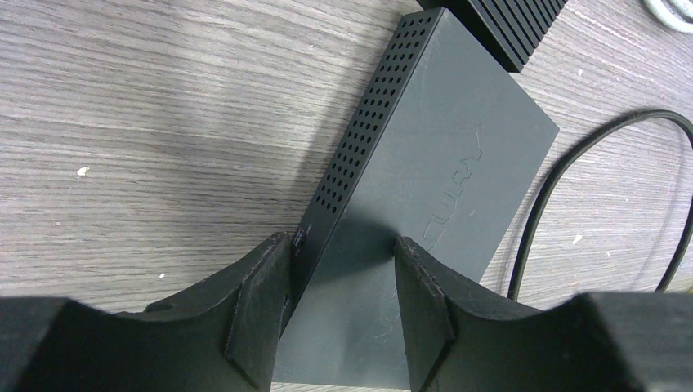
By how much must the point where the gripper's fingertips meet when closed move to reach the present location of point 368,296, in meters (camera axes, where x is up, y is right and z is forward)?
(-0.024, 0.012, 0.001)

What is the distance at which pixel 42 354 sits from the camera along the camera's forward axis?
0.106ft

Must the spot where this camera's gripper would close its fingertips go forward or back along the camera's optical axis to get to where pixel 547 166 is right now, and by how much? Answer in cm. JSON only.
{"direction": "forward", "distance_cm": 7.8}

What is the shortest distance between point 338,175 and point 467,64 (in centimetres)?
6.7

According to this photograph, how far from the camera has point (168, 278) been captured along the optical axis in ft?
0.435

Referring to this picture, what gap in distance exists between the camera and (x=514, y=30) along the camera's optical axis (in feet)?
0.471

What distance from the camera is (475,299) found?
0.078 meters

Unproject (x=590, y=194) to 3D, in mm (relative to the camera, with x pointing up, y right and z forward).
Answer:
(3, 186, 266)

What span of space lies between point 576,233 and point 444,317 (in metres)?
0.256

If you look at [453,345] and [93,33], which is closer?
[453,345]

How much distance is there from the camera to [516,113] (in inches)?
6.29

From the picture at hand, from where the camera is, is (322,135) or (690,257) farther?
(690,257)

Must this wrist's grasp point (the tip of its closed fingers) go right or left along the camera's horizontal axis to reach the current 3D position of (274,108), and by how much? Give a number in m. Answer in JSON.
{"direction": "left", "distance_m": 0.024}

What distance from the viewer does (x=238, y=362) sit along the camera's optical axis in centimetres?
7.8

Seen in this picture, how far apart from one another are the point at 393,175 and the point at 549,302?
22.8 cm

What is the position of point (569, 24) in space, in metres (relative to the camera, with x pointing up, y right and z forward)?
(0.098, 0.126, 0.198)

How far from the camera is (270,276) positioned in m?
0.110

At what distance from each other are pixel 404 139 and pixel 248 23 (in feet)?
0.227

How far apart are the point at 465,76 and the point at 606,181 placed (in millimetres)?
206

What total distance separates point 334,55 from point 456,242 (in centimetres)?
10.0

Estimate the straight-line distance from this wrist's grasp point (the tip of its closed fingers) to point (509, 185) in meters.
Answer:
0.089

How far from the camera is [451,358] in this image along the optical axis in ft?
0.224

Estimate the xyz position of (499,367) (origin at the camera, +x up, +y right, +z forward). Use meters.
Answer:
(-0.026, 0.024, 0.054)

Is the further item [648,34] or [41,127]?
[648,34]

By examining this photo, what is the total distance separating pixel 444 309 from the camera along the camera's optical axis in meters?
0.073

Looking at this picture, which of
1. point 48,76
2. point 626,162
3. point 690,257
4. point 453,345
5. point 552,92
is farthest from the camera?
point 690,257

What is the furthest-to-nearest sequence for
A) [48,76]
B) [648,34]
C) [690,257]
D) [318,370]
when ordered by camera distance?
[690,257] → [648,34] → [318,370] → [48,76]
